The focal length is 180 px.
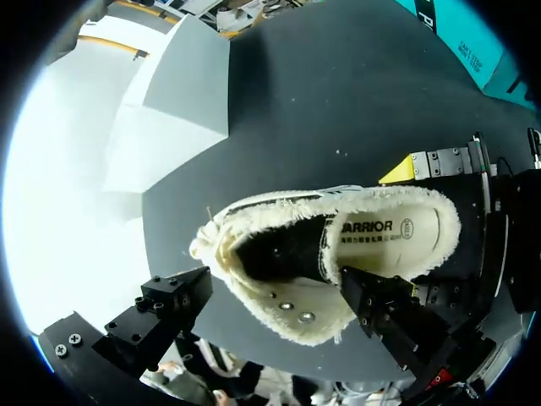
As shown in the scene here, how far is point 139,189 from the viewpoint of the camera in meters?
0.384

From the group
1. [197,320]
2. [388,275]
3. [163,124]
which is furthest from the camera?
[197,320]

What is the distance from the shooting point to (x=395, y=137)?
140 millimetres

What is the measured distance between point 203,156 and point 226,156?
0.060 metres

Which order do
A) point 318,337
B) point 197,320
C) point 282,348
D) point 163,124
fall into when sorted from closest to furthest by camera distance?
point 318,337, point 163,124, point 282,348, point 197,320

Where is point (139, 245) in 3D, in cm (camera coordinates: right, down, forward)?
(-80.1, 22.3, 81.9)

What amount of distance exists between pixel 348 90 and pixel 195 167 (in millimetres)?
265

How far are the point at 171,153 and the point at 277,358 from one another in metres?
0.367

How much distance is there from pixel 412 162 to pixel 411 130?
0.062 meters

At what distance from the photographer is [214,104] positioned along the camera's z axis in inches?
8.79

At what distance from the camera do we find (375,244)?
131 millimetres

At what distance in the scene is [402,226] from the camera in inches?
4.63

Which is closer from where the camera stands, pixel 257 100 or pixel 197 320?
pixel 257 100

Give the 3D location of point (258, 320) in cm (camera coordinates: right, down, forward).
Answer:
(-2.5, 16.3, 22.1)

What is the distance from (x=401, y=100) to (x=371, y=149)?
0.075 m

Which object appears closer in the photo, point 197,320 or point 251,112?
point 251,112

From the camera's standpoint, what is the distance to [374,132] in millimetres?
151

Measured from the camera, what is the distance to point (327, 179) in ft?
0.584

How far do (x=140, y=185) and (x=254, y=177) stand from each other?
0.337 meters

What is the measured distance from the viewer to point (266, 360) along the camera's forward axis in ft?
0.705

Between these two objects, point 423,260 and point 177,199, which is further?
point 177,199

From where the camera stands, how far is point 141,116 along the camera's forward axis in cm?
13.4

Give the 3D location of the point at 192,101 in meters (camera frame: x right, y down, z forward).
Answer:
(-0.108, -0.139, 0.185)
